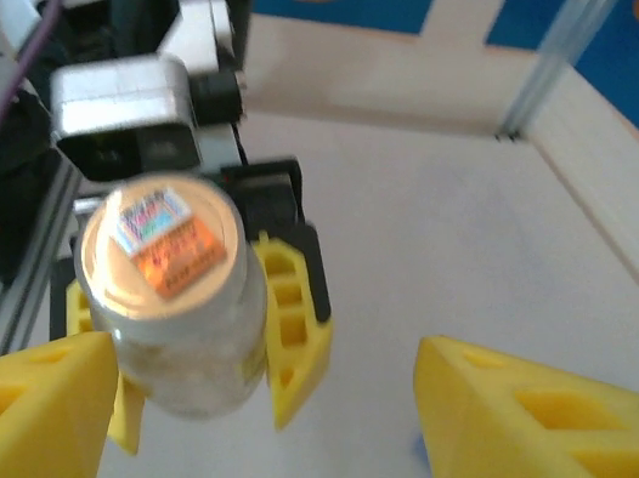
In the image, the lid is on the left.
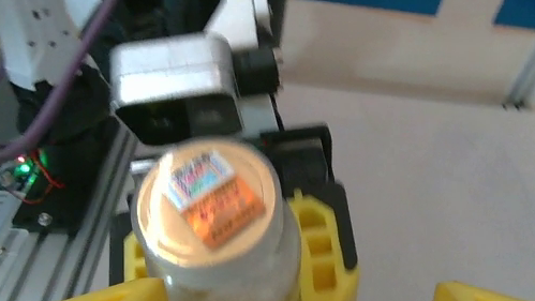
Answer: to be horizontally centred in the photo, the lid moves right.
